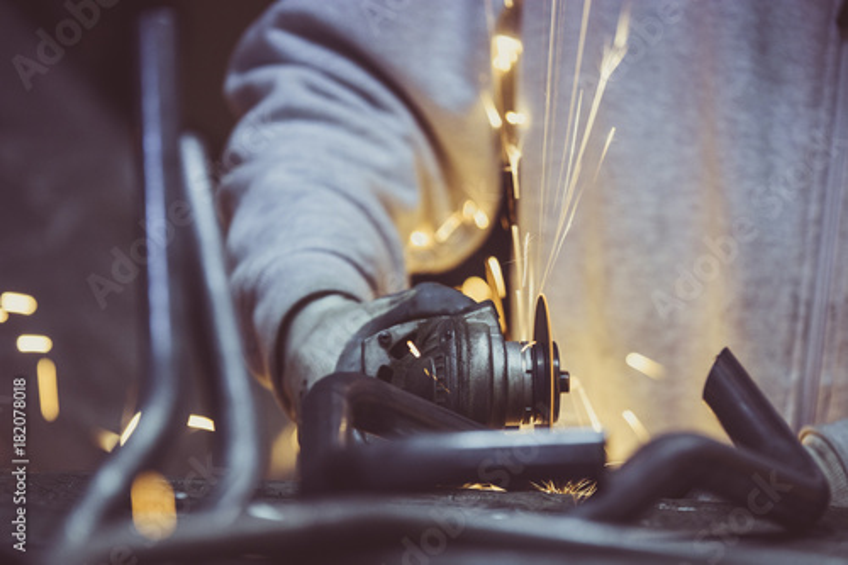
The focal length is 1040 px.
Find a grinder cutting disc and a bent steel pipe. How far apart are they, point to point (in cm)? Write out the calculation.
Grinder cutting disc: at (545, 369), depth: about 92.4 cm
Bent steel pipe: at (423, 445), depth: about 65.9 cm
Difference in the image plane: about 11.1 cm
Depth difference = 92.4 - 65.9 = 26.5 cm
Straight-line distance = sqrt(difference in the image plane^2 + depth difference^2) = sqrt(11.1^2 + 26.5^2) = 28.7 cm
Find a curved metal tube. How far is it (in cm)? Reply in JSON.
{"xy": [156, 294], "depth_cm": 67.6}
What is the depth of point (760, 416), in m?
0.750
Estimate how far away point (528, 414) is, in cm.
94.4
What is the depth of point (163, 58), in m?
0.749
